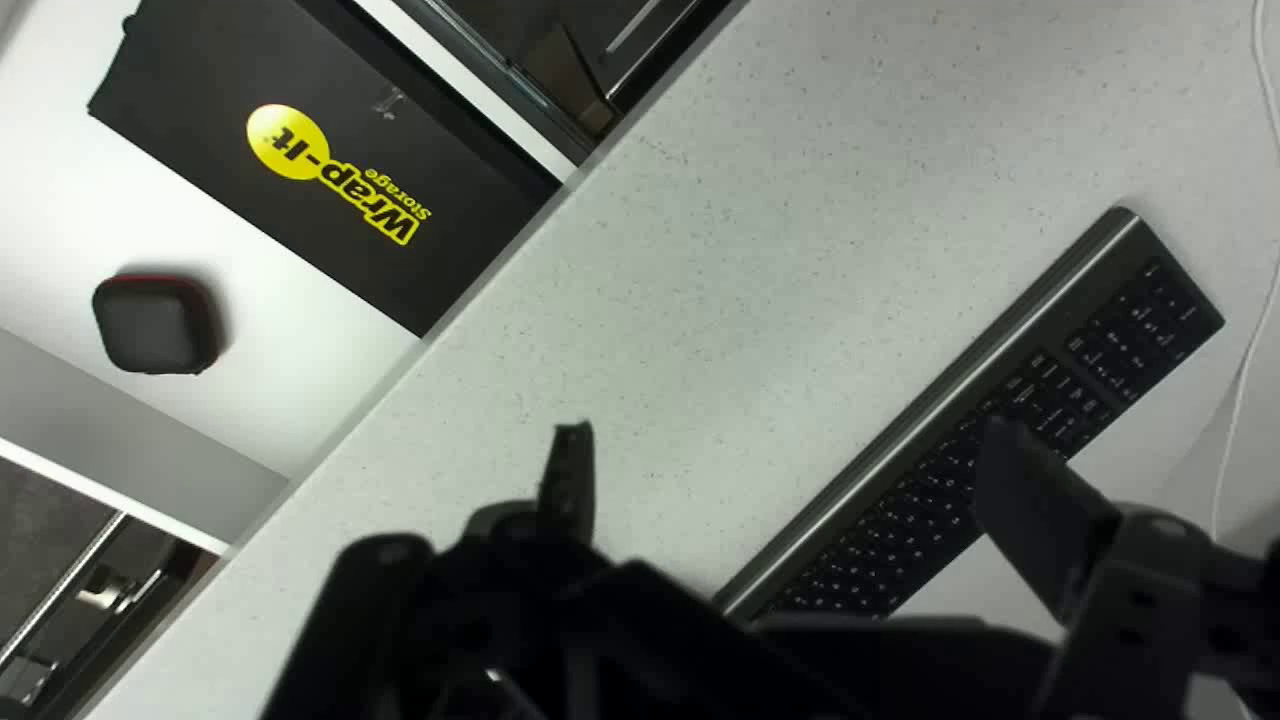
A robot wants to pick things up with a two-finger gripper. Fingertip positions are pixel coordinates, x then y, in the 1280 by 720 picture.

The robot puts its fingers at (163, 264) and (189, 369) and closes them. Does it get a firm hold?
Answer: Yes

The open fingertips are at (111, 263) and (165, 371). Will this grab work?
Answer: Yes

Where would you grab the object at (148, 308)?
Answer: [[87, 305], [220, 294]]

